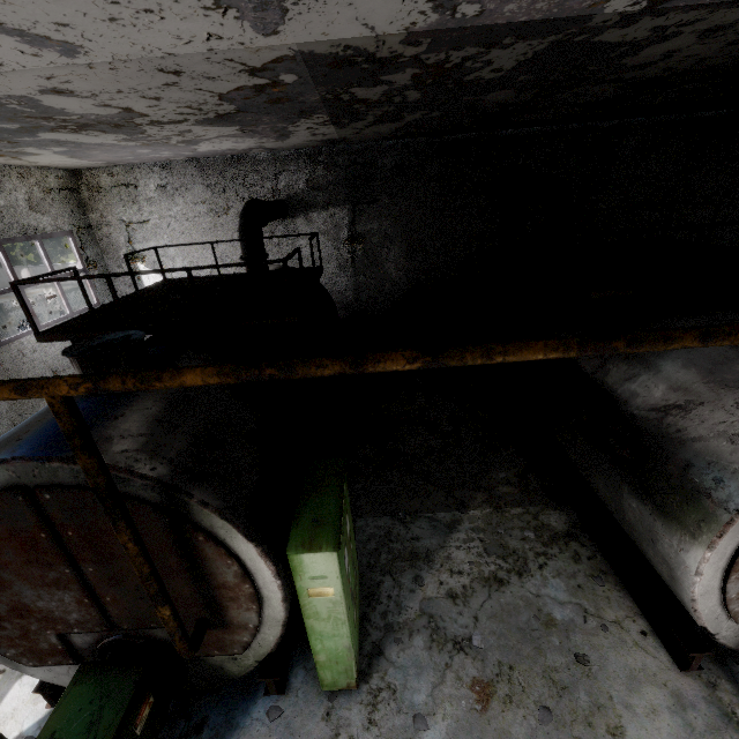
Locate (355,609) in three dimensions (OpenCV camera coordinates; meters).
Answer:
(-0.18, 2.97, 4.59)

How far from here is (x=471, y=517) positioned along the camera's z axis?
21.9 ft

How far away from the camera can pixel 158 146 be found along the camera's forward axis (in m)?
9.32

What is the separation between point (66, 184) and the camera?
12.0 m

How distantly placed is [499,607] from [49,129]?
1096 cm

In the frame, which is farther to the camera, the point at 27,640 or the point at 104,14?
the point at 27,640

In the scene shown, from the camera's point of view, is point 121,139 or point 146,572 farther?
point 121,139

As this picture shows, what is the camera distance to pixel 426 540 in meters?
6.30

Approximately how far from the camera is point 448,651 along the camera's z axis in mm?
4777

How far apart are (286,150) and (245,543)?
40.8ft

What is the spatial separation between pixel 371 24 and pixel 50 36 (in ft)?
9.61

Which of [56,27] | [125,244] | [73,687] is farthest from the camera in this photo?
[125,244]

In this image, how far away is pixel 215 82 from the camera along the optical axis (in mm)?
4930

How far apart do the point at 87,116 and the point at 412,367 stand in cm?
742

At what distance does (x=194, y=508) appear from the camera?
3184 mm

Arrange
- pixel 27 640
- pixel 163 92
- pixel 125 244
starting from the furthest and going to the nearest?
pixel 125 244 → pixel 163 92 → pixel 27 640

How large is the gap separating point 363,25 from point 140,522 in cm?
511

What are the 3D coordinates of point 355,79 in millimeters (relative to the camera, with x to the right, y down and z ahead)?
(-207, -4169, 5305)

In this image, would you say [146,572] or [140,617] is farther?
[140,617]

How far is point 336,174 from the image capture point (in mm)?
12406

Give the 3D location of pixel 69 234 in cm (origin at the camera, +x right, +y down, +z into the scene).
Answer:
(-976, -438, 1204)

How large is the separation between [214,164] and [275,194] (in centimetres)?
212

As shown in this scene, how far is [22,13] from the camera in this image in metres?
2.91
